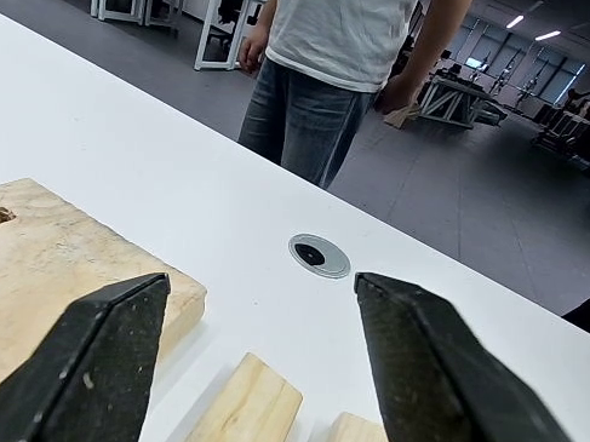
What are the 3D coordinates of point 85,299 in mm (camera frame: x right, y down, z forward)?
(-42, 16, 70)

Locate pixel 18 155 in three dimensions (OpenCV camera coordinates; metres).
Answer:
(-0.218, -0.052, 0.282)

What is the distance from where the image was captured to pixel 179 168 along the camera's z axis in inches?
14.21

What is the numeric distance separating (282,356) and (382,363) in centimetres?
14.2

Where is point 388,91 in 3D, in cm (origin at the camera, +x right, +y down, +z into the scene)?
(23.1, -32.2, 99.5)

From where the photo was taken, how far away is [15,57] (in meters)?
0.434

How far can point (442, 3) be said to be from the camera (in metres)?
0.907

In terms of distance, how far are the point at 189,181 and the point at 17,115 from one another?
164 millimetres

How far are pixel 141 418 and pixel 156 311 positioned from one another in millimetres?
26

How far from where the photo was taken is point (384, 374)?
0.268ft

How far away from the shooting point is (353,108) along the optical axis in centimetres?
99.1

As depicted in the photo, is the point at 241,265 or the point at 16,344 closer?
the point at 16,344

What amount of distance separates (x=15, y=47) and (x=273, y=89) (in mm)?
659

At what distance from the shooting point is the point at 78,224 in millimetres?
203

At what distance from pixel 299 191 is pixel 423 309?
0.349 meters

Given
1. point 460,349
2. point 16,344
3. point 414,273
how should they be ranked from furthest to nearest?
point 414,273 → point 16,344 → point 460,349

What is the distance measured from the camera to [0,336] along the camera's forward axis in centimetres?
13.3

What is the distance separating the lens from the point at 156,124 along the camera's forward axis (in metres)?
0.426

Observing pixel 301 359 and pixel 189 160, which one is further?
pixel 189 160

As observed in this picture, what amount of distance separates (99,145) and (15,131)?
66 millimetres

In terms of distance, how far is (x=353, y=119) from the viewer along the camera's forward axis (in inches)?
39.76

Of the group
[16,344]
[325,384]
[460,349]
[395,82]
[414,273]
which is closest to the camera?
[460,349]

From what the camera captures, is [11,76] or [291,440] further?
[11,76]
